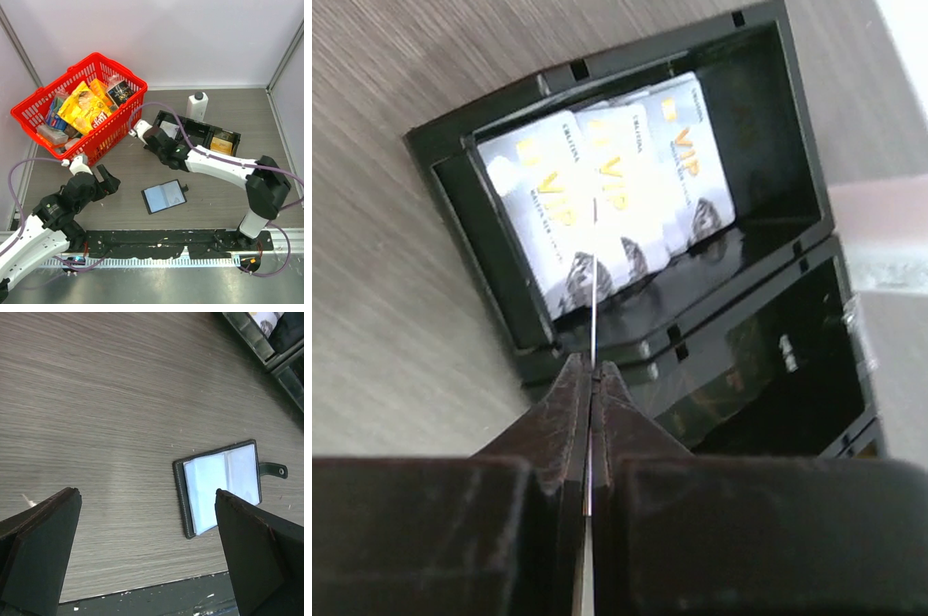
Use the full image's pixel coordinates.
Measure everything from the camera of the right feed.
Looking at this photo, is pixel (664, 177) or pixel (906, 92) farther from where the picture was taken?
pixel (906, 92)
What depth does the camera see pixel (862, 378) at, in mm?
It's 316 mm away.
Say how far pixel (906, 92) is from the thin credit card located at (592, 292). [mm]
About 364 mm.
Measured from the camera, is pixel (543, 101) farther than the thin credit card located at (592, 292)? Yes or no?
No
